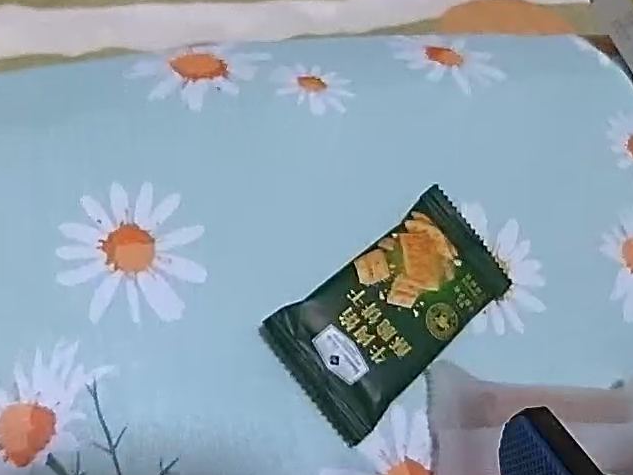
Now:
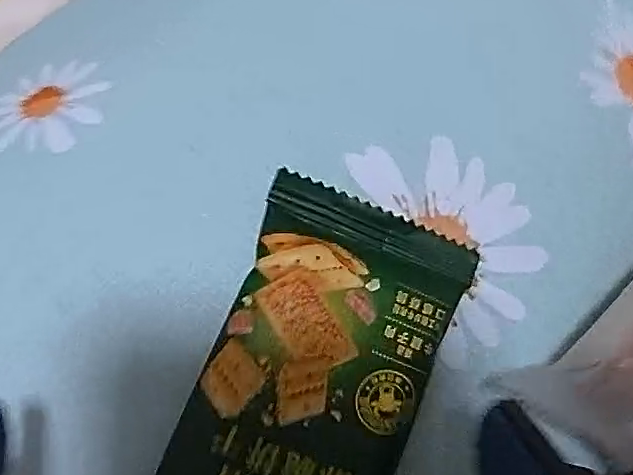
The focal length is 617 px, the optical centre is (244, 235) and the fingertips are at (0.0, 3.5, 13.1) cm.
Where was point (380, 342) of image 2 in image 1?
[450, 291]
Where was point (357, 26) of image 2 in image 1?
[495, 142]
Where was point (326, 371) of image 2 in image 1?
[419, 289]
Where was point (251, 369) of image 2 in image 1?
[384, 267]
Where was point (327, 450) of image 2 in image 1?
[404, 328]
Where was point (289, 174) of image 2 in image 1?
[438, 189]
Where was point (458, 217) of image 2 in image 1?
[507, 262]
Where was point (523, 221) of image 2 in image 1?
[539, 284]
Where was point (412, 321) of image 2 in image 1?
[469, 290]
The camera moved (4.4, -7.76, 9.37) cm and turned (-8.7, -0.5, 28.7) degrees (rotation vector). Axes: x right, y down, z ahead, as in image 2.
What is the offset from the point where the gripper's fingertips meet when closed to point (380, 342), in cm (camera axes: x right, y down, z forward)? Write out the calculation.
Same point in image 1: (450, 291)
Lens distortion: small
Without the rotation = (450, 291) rotated by (8.7, 0.5, -28.7) degrees = (436, 92)
Parallax in y = 92 - 342 = -250 px
Pixels from centre = 92 - 235 = -143 px
Depth = (focal length * move down - pixels from centre * move ahead) / parallax = (617 * (-7.76) - (-143) * 9.37) / (-250) = (-4787.92 - (-1339.91)) / (-250) = -3448.01 / (-250) = 13.8 cm
Right of the camera = (x - centre x) * depth / focal length = (380 - 244) * 13.8 / 617 = 3.0 cm
Down from the camera = (y - centre y) * depth / focal length = (342 - 235) * 13.8 / 617 = 2.4 cm
Offset = (right, down, depth) - fingertips = (3.0, 2.4, 13.8) - (0.0, 3.5, 13.1) = (3.0, -1.1, 0.7) cm
Between the fingers? maybe
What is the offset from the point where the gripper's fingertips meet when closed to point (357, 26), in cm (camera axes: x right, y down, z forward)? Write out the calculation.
Same point in image 1: (495, 142)
Lens distortion: too large to triangulate
Depth by eye: about 17.5 cm
Right of the camera: about 3.4 cm
Down from the camera: about -6.2 cm
Offset = (right, down, depth) - fingertips = (3.4, -6.2, 17.5) - (0.0, 3.5, 13.1) = (3.4, -9.7, 4.4) cm
Between the fingers? no
